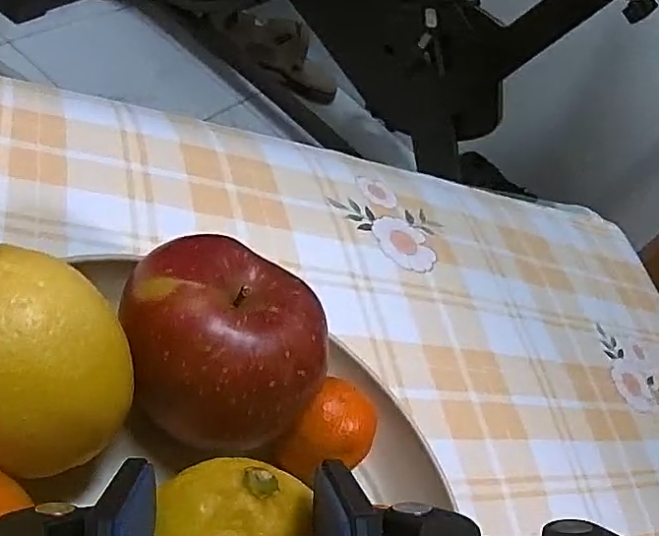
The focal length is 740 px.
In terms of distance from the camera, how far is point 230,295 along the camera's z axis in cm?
20.7

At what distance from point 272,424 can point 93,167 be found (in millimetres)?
149

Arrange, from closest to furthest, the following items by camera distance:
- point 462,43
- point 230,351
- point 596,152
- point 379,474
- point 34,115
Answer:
point 230,351 < point 379,474 < point 34,115 < point 462,43 < point 596,152

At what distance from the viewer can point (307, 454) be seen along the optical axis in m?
0.230

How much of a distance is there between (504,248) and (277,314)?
0.256m

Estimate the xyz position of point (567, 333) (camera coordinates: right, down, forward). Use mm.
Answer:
(139, 37, 411)

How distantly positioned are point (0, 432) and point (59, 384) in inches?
0.76

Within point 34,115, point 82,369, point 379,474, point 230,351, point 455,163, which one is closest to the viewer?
point 82,369

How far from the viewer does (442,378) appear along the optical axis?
32.7 centimetres

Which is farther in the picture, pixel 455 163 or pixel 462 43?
pixel 455 163

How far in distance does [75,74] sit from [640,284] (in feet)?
3.034

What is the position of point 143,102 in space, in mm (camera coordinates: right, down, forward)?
(-298, -271, 1150)

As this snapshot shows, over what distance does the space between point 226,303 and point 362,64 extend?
1036 millimetres

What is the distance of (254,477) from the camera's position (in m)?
0.156

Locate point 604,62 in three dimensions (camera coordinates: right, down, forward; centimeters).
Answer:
(50.6, -37.2, 123.8)

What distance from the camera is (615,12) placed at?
1.188 meters

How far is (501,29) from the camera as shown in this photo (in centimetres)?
102.5

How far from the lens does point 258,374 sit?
0.201m

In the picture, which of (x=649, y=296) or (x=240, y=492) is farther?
(x=649, y=296)

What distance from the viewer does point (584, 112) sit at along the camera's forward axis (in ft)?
4.255

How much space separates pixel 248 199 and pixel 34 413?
7.36 inches

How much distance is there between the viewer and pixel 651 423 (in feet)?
1.328

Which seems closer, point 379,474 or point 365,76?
point 379,474
